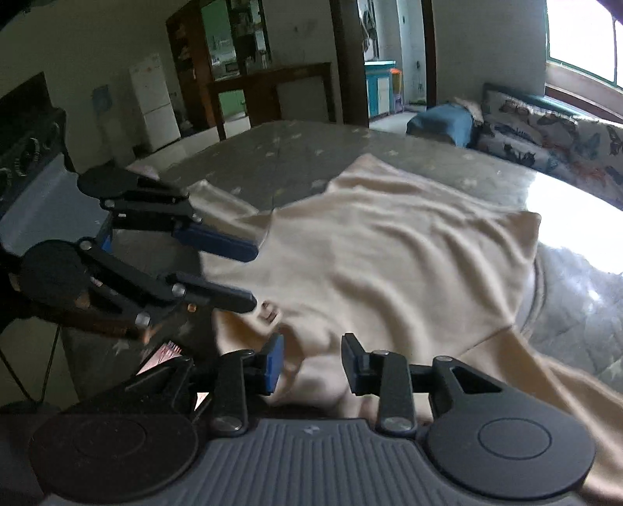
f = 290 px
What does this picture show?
It shows robot grippers beside a piece of pale clothing laid on a table in a home.
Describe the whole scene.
A cream-coloured garment is spread out on a dark, shiny table, with black gripper fingers in the foreground and another gripper reaching in from the left. Behind the table is a room with a patterned sofa by a bright window. Doorways and a white fridge can be seen further back.
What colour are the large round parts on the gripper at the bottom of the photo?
Black.
Point column 514, row 102 is it farther from camera than point column 165, row 148? (yes/no)
No.
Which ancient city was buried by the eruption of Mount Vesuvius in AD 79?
Pompeii was buried by that eruption, along with nearby towns such as Herculaneum.
Find the depth of point column 224, row 245. Measure in cm.
About 19.8 centimetres.
dist the white fridge located at column 155, row 101 to point column 514, row 102 in cm?
About 433.9 centimetres.
Between the white fridge located at column 155, row 101 and point column 402, row 142, which is further from where the shot was taken?
The white fridge located at column 155, row 101.
